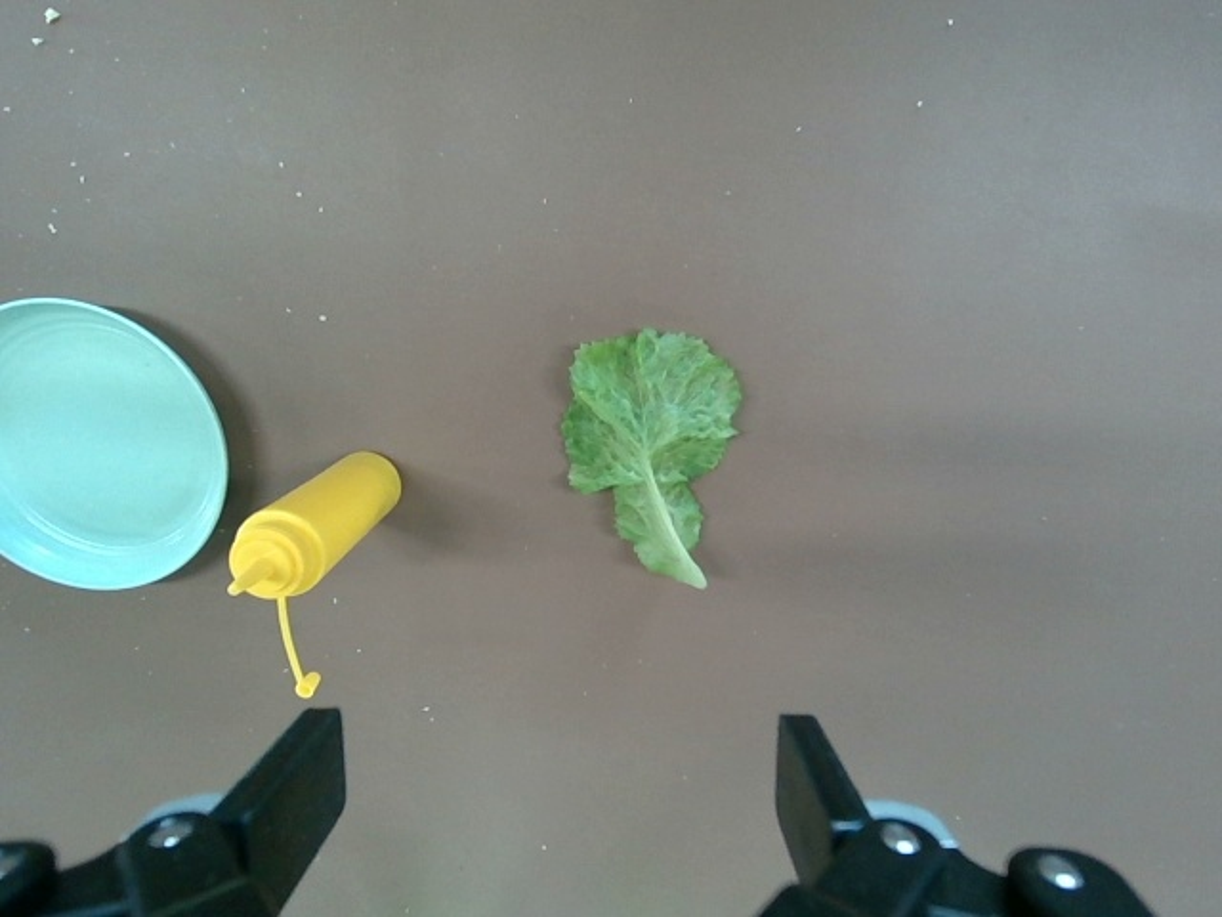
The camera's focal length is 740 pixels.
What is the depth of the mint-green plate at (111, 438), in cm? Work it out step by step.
True size ≈ 19.4 cm
Edge pixels: (113, 312), (113, 589)
Size in pixels = 589 - 312 = 277 px
Distance = focal length * true size / size in pixels = 740 * 19.4 / 277 = 51.8 cm
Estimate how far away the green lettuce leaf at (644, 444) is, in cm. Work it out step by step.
True size ≈ 13.7 cm
Edge pixels: (626, 537), (667, 333)
Size in pixels = sqrt((667 - 626)^2 + (537 - 333)^2) = 208 px
Distance = focal length * true size / size in pixels = 740 * 13.7 / 208 = 48.7 cm
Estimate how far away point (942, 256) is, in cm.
46.3
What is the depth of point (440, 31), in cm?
43.7
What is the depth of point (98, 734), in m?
0.573
